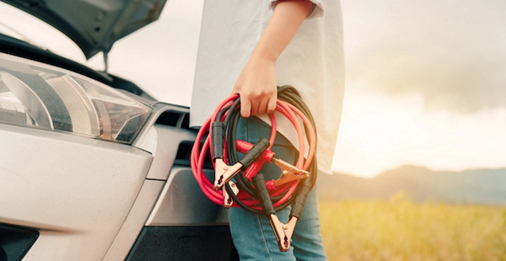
Width of the insulated clamp grip located at x=263, y=194 please.
-> 2.2cm
Measure longest side of the clamp handle located at x=254, y=152.
[a] 4.7cm
[b] 7.1cm
-> [b] 7.1cm
Give your best guess for how wide the clamp handle located at x=254, y=152 is.
[a] 0.3cm
[b] 0.6cm
[c] 2.1cm
[d] 1.1cm
-> [c] 2.1cm
